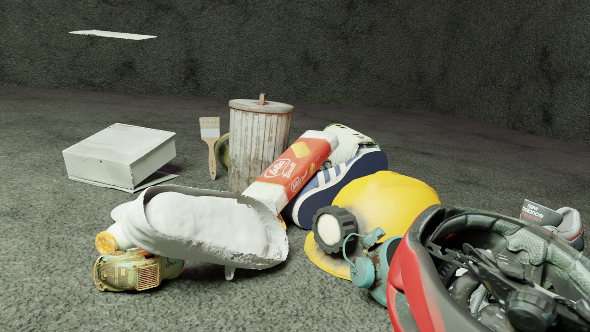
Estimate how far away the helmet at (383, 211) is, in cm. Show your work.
Edge pixels: (313, 263), (412, 177)
Real span across the line of sight ≈ 20.7 cm
Span in the image = sqrt((412 - 313)^2 + (263 - 177)^2) = 131 px
Focal length ≈ 420 px
Depth = focal length * real span / span in the image = 420 * 20.7 / 131 = 66.4 cm
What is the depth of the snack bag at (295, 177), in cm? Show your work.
Edge pixels: (262, 201), (332, 132)
Real span across the line of sight ≈ 17.9 cm
Span in the image = sqrt((332 - 262)^2 + (201 - 132)^2) = 98 px
Depth = focal length * real span / span in the image = 420 * 17.9 / 98 = 76.7 cm
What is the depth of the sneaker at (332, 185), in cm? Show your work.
Edge pixels: (290, 220), (381, 150)
Real span across the line of sight ≈ 22.2 cm
Span in the image = sqrt((381 - 290)^2 + (220 - 150)^2) = 115 px
Depth = focal length * real span / span in the image = 420 * 22.2 / 115 = 81.1 cm
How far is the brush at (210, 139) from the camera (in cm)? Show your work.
Edge pixels: (210, 116), (212, 180)
Real span across the line of sight ≈ 14.2 cm
Span in the image = sqrt((212 - 210)^2 + (180 - 116)^2) = 64 px
Depth = focal length * real span / span in the image = 420 * 14.2 / 64 = 93.2 cm
